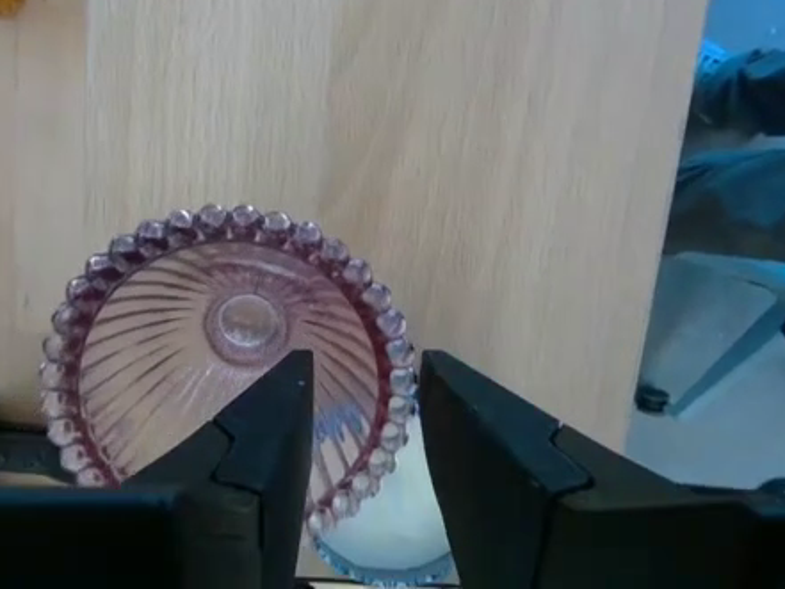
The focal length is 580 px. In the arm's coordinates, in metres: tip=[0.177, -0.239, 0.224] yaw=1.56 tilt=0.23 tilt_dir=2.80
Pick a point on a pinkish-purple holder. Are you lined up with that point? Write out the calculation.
Pinkish-purple holder: pixel (244, 321)
Going straight down, the gripper lands at: (356, 358)
Error right in the picture ≈ -0.023 m
Error up in the picture ≈ 0.007 m
Picture right, in the arm's axes = (cos(yaw), sin(yaw)) = (cos(1.56), sin(1.56)) = (0.011, 1.000)
Picture up, in the arm's axes = (-sin(yaw), cos(yaw)) = (-1.000, 0.011)
Move = error right × picture right + error up × picture up = -0.023 × (0.011, 1.000) + 0.007 × (-1.000, 0.011) = (-0.007, -0.023) m
Target = tip + move = (0.177, -0.239) + (-0.007, -0.023) = (0.170, -0.262) m
Distance to move = √((-0.007)² + (-0.023)²) = 0.024 m
Lined up (within 0.02 m)? 0.024 ≥ 0.02, so no
